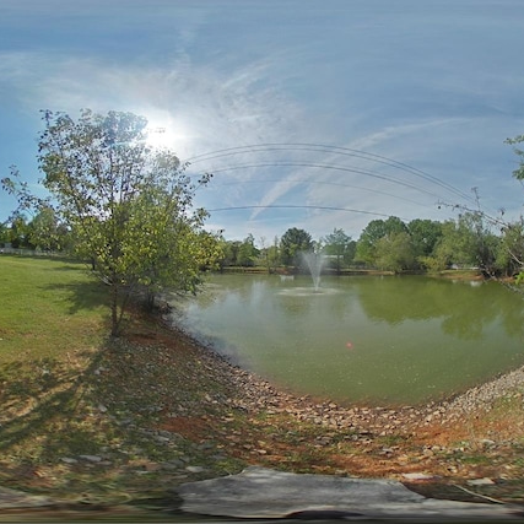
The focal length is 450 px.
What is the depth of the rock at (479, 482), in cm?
475.8
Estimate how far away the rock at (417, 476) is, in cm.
490.4
